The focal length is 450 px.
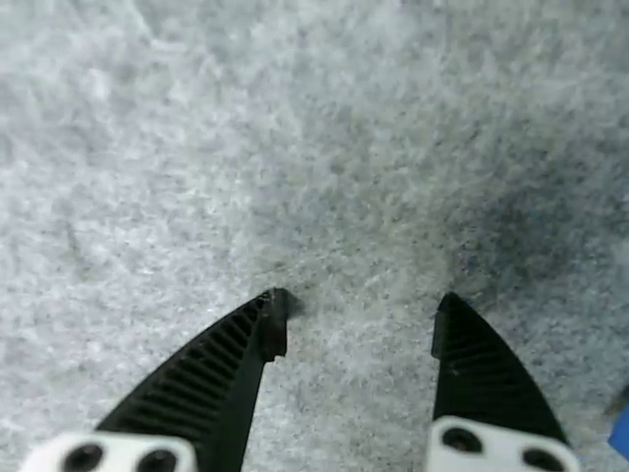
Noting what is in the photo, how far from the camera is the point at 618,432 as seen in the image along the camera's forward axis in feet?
0.457

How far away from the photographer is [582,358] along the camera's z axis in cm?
13.2

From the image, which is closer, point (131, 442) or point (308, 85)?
point (131, 442)

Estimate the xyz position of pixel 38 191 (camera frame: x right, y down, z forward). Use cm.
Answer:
(-6.4, -0.9, 10.9)

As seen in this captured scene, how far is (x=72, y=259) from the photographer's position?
11.7cm

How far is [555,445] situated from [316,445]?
0.297ft

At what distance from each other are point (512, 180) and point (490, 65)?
2.8cm

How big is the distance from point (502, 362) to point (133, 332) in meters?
0.096

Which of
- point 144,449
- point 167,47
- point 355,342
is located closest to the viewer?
point 144,449

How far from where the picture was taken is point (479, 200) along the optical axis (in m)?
0.111

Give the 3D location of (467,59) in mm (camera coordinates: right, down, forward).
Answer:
(36, -37, 97)

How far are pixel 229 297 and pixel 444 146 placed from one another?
6.8 centimetres

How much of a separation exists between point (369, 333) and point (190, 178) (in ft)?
0.216

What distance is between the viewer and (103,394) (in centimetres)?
13.8

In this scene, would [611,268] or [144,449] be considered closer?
[144,449]

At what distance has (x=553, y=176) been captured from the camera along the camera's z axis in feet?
0.354

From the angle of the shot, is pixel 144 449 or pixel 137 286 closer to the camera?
pixel 144 449

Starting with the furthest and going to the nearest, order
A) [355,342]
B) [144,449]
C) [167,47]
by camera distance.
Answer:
[355,342] → [167,47] → [144,449]

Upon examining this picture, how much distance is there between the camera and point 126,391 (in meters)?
0.138

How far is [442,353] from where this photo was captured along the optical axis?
0.100 metres

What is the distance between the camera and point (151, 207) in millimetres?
111

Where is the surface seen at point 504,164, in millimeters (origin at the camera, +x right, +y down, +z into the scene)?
(48, -16, 107)

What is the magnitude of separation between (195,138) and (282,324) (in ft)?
0.170
